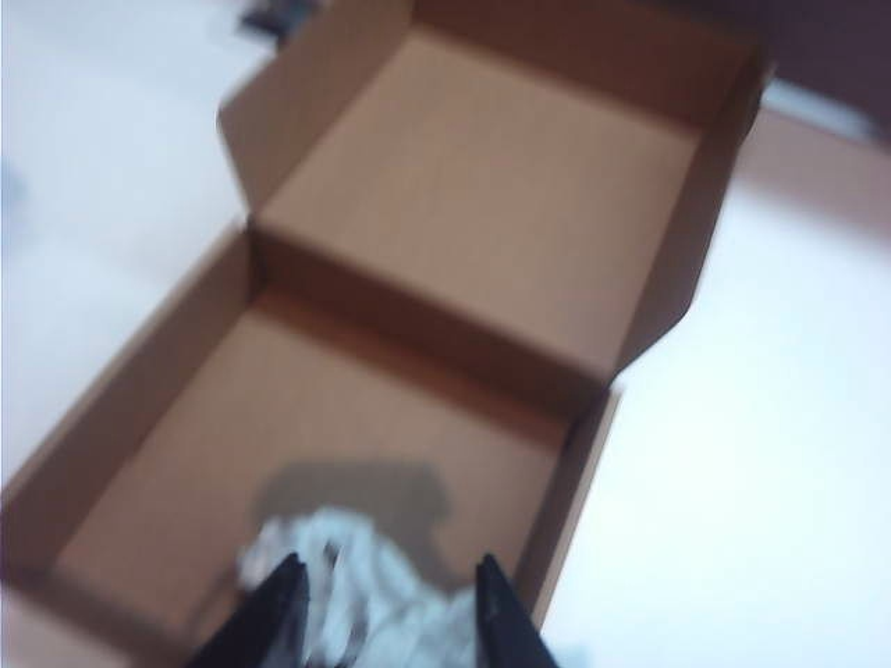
Operator: How far must you still advance to be level with the shallow brown cardboard box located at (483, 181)? Measure in inches. Format: JSON
Robot: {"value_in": 11}
Operator: Would the gripper have to move left or right to meet the shallow brown cardboard box? Format: JSON
Robot: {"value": "right"}
